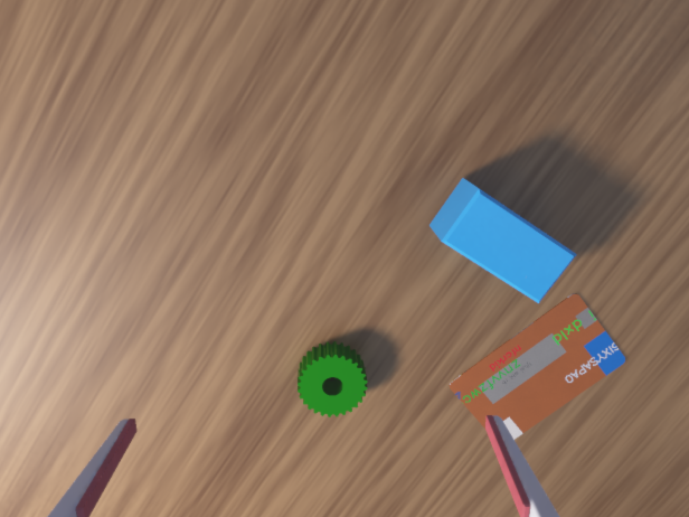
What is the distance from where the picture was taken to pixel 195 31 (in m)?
0.26

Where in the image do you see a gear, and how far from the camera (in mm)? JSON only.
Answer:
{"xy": [336, 389], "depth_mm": 307}

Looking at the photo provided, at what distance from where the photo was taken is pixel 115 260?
29.1 cm

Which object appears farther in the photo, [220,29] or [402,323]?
[402,323]

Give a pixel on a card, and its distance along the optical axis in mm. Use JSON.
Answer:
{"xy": [539, 367], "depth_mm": 320}

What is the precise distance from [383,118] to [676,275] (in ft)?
0.59

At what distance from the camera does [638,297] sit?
31.1cm

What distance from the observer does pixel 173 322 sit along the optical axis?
0.994 ft

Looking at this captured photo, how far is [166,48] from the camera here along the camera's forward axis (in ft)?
0.86

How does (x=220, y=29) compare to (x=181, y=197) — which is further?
(x=181, y=197)

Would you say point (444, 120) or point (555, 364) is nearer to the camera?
point (444, 120)

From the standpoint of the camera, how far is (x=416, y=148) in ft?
0.92

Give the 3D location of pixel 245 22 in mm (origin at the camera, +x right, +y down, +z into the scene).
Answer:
(-45, -107, 261)

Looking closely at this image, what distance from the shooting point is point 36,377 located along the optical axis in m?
0.31

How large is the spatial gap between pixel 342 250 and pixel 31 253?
0.16 metres

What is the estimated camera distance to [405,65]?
0.885 feet

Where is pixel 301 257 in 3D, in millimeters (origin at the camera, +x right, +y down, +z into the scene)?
(-22, 0, 296)

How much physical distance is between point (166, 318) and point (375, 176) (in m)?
0.13

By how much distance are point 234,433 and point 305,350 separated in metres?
0.07

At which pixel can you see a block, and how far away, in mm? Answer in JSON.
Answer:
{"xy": [500, 241], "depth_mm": 264}
